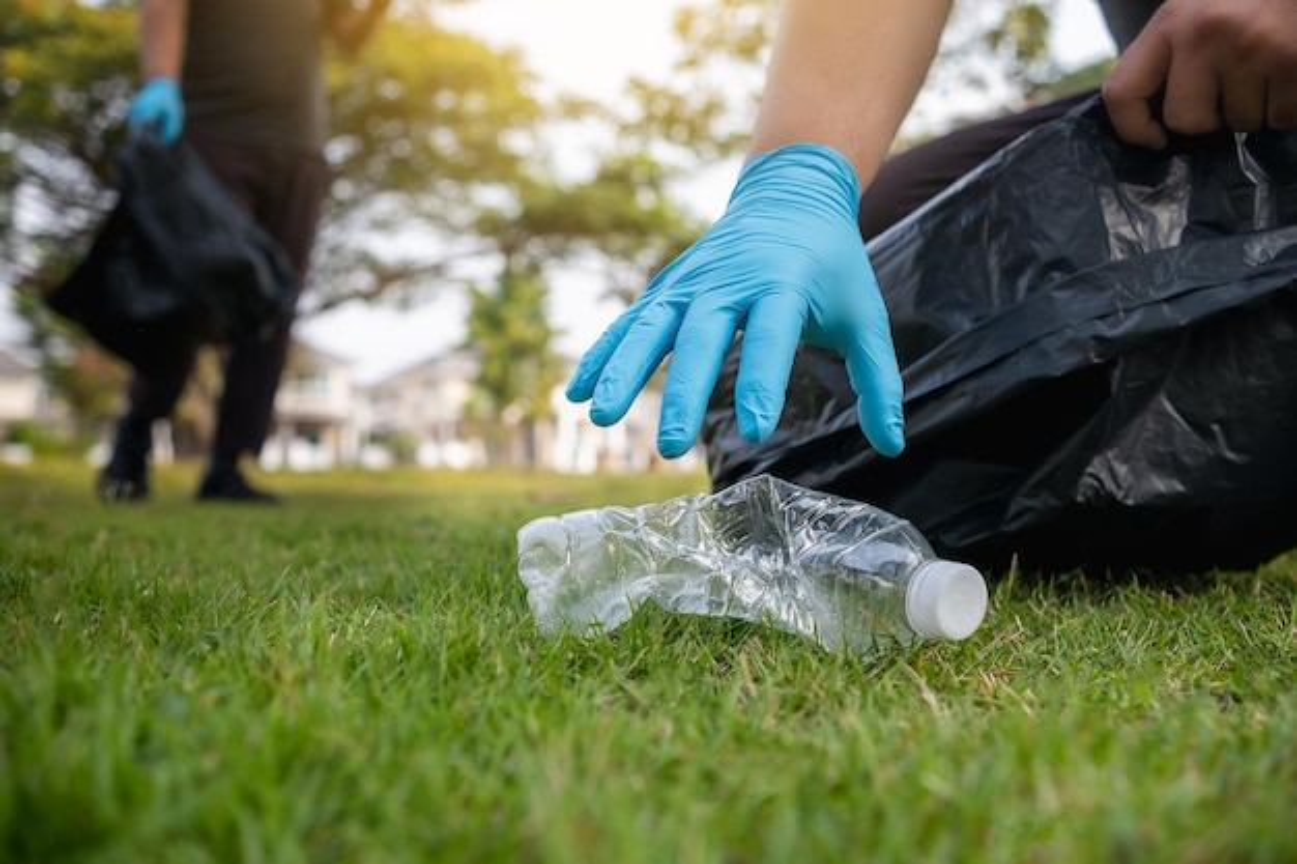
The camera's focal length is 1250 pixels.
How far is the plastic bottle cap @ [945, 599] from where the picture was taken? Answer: About 444 millimetres.
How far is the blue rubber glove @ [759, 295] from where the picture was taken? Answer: About 515 millimetres.
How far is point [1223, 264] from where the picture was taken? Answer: About 510 millimetres.
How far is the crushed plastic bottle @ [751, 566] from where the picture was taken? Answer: About 520 millimetres.
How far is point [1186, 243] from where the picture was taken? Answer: About 519 millimetres.
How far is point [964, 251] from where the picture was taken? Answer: About 551 millimetres.
